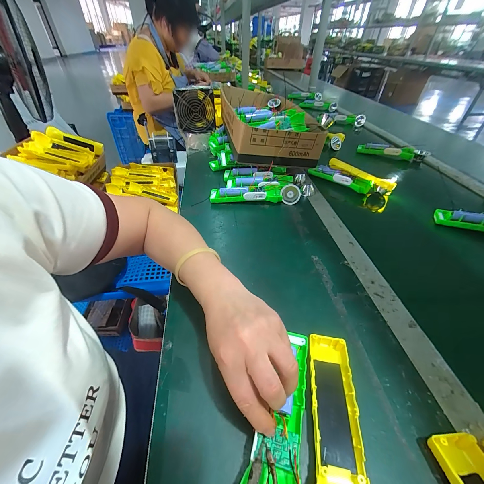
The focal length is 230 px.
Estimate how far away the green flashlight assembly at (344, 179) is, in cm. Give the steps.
Endpoints: (310, 168), (371, 190)
Physical size ≈ 17.0 cm
Size in pixels = sqrt((371 - 310)^2 + (190 - 168)^2) = 65 px
Depth = focal length * physical size / size in pixels = 230 * 17.0 / 65 = 60.2 cm
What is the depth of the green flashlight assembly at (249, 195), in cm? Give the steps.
Endpoints: (210, 194), (301, 194)
Physical size ≈ 21.4 cm
Size in pixels = 301 - 210 = 91 px
Depth = focal length * physical size / size in pixels = 230 * 21.4 / 91 = 54.1 cm
